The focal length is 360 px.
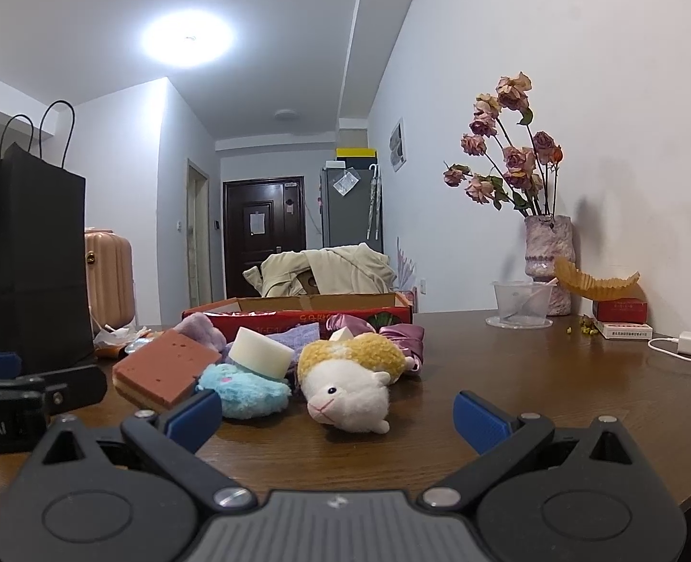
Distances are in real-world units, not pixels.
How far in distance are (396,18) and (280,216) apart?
11.119 ft

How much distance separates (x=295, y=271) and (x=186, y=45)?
7.792 feet

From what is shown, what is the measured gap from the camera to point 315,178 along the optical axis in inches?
195.73

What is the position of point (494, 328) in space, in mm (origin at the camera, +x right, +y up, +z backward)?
(286, -88, -638)

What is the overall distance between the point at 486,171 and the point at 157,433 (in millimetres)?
1392

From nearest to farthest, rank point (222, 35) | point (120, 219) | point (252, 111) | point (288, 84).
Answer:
point (222, 35) < point (120, 219) < point (288, 84) < point (252, 111)

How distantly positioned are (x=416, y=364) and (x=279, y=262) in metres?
1.095

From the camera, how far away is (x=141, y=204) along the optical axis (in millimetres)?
2685

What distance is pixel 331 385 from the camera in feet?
0.859

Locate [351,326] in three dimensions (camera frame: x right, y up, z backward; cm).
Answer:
(0.8, -5.3, -41.3)

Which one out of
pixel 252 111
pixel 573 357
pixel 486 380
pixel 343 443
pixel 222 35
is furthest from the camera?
pixel 252 111

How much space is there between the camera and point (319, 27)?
227.0cm

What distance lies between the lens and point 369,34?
2.211 metres

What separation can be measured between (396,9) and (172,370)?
8.353 ft

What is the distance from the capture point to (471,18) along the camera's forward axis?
1.110 metres

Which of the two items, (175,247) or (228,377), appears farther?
(175,247)

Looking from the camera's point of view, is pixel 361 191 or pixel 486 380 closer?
pixel 486 380

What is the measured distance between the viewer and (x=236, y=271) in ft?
16.184

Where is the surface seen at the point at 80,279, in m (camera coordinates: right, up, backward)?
(-0.473, 0.013, -0.508)

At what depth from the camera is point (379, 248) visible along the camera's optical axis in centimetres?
340.0

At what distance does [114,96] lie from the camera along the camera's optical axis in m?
2.596

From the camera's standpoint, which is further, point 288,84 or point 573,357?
point 288,84

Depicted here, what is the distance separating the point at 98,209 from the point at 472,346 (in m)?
3.314
